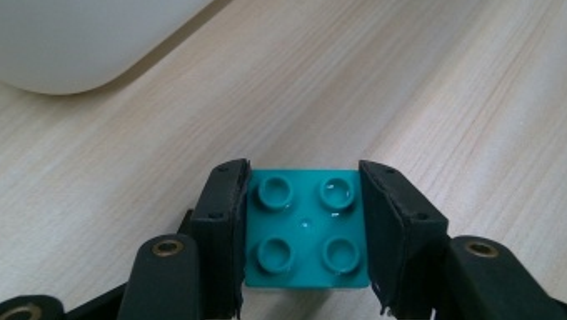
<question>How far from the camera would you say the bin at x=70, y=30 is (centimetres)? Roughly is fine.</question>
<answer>10cm</answer>
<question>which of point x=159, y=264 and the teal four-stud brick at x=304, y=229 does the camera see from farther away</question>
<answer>The teal four-stud brick at x=304, y=229</answer>
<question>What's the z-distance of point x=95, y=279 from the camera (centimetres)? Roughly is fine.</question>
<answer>11cm</answer>
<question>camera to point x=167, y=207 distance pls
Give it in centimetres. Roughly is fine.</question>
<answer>12cm</answer>
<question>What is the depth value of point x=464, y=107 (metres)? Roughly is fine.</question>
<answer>0.15m</answer>
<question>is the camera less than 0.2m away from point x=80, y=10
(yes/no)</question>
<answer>Yes</answer>
